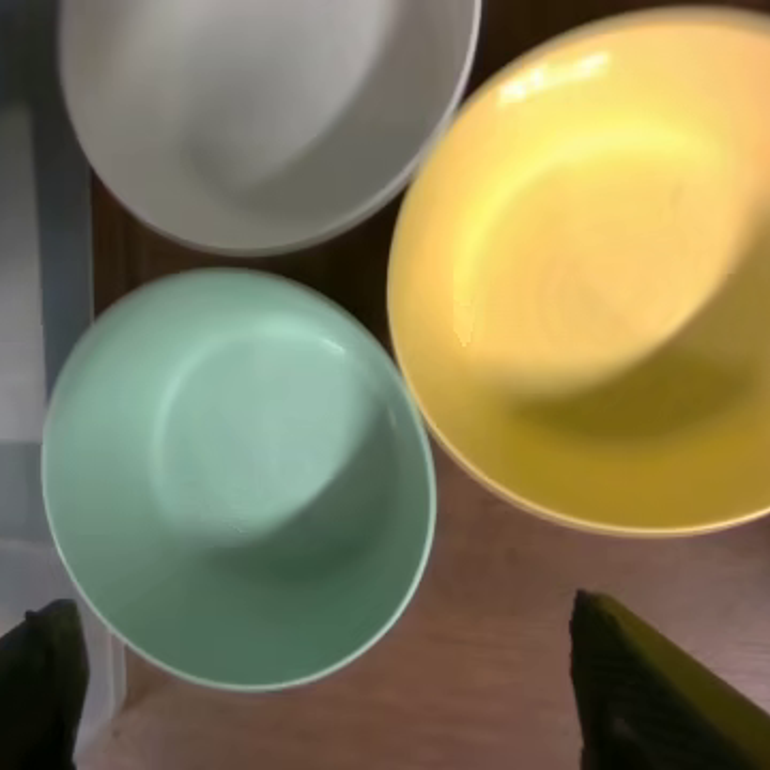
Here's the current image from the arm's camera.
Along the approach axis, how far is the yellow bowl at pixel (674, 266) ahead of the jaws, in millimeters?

126 mm

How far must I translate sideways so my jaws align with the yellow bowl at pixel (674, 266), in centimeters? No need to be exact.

11 cm right

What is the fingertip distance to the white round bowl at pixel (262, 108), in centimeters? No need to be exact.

19 cm

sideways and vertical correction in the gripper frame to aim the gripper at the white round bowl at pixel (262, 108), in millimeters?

18 mm left and 58 mm up

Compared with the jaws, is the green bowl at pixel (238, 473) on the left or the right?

left

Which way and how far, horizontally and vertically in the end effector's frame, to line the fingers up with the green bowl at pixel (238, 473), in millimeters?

26 mm left and 59 mm down

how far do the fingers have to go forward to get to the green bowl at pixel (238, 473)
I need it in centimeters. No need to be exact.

14 cm

